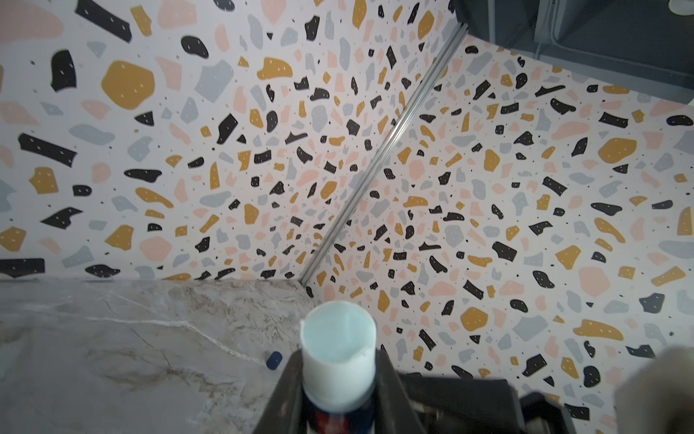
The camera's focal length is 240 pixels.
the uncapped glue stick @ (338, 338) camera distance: 7.1 centimeters
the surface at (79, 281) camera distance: 43.0 centimeters
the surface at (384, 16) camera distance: 57.1 centimeters
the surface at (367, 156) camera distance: 79.9 centimeters
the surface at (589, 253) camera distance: 55.6 centimeters
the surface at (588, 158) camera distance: 58.6 centimeters
